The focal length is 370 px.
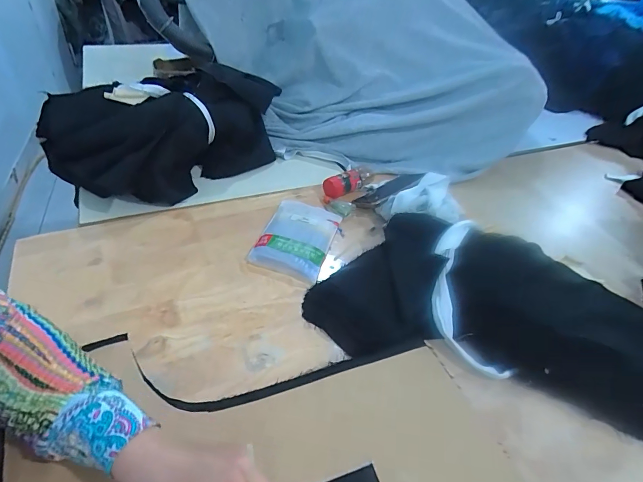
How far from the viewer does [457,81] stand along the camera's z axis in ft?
2.81

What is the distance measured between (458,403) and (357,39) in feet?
2.52

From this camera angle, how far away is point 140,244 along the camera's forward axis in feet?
1.88

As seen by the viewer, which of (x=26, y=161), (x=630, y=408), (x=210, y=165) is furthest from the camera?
(x=26, y=161)

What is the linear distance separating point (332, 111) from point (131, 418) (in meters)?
0.74

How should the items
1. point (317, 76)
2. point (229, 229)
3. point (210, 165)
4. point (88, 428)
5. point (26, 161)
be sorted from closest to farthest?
1. point (88, 428)
2. point (229, 229)
3. point (210, 165)
4. point (317, 76)
5. point (26, 161)

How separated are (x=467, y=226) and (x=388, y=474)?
0.35 m

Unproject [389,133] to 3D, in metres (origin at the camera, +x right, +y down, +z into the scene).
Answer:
(0.149, -0.240, 0.830)

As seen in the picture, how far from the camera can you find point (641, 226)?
804 millimetres

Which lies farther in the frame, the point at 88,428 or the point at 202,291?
the point at 202,291

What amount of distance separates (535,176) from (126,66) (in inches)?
53.67

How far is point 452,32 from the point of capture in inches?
33.66

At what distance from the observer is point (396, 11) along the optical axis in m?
0.82

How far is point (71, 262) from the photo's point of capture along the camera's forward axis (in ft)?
1.71

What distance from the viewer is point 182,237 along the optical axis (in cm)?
59.0

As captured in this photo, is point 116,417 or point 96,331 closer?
point 116,417

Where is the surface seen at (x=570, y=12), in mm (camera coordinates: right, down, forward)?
(830, -767, 1295)

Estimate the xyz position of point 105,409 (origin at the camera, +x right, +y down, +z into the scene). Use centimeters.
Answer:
(-17.0, 13.2, 27.6)

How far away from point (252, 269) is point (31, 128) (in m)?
2.06

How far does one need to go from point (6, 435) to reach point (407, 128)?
82.9cm

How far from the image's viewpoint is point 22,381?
27.4 centimetres

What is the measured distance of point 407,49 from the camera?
2.792 ft
